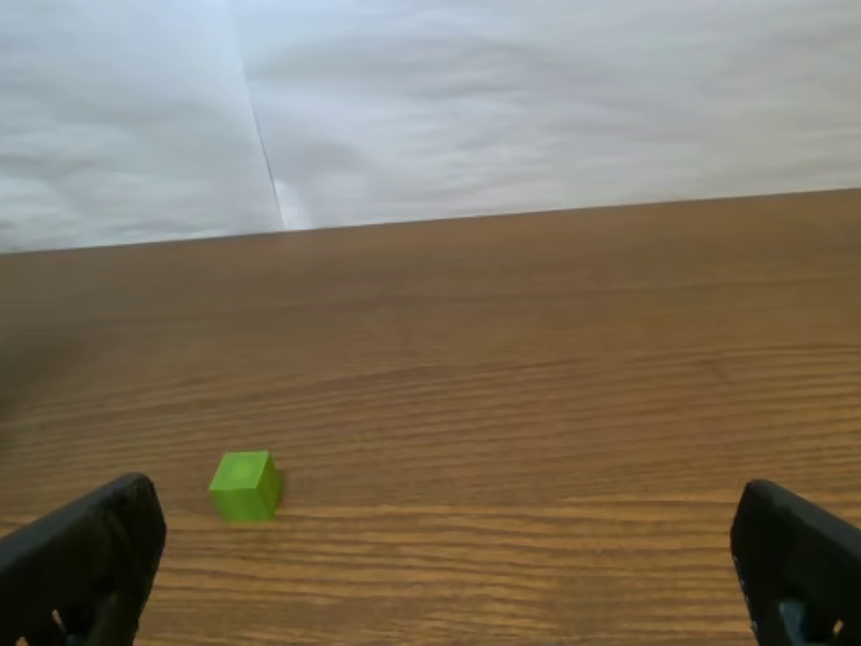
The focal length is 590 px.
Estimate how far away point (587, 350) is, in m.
0.415
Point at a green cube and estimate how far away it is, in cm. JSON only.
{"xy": [244, 487], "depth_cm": 30.3}
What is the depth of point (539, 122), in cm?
57.9
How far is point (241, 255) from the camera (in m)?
0.611
